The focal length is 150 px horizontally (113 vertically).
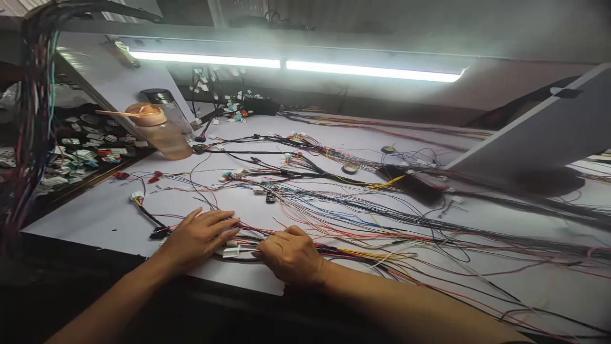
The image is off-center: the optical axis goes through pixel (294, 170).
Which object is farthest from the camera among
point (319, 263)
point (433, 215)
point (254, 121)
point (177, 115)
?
point (254, 121)

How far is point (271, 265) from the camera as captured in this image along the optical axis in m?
0.21

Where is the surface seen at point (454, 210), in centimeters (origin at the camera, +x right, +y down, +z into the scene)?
(40.1, 13.3, 37.9)

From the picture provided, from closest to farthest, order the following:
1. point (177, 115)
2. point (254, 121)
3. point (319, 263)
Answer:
1. point (319, 263)
2. point (177, 115)
3. point (254, 121)

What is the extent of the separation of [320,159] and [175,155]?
45.3cm

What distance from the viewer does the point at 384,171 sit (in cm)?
46.0

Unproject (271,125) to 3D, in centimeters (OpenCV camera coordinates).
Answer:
(-10.7, -26.9, 68.0)

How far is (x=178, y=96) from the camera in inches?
21.42

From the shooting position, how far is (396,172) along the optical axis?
45.1 cm

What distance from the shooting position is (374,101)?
1.43 metres

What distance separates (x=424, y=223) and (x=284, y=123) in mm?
670

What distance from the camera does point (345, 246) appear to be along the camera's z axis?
0.29 metres

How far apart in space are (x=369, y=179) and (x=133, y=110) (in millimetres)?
627

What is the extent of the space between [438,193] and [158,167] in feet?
2.61

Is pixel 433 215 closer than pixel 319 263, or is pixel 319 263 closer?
pixel 319 263

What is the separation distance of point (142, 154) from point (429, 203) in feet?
2.84

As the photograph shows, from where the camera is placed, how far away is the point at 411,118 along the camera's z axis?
1.45 meters

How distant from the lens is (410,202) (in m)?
0.38

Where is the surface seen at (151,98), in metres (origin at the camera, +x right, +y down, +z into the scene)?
(-0.397, -0.265, 0.415)

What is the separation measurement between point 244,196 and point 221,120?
0.50 m

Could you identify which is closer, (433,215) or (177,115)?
(433,215)

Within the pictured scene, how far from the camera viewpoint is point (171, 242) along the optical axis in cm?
22.9
